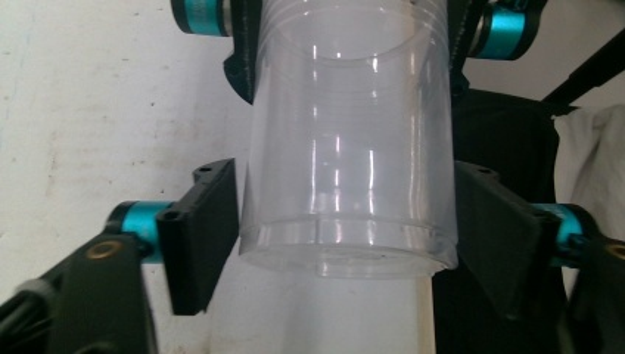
Please tell me whether the cup located at [347, 148] or the surface at [230, 282] is farther from the camera.
[a] the cup located at [347, 148] [b] the surface at [230, 282]
[b]

Is the surface at [326, 49] nearer than 200 millimetres to the camera or not?
[a] Yes [b] No
[a]

In this picture, how far from the camera is the surface at [560, 92]?
[a] 550 millimetres [b] 1017 millimetres
[a]

how far away is the surface at [190, 157] from the camera in this shot
[a] 238 millimetres [b] 401 millimetres
[a]

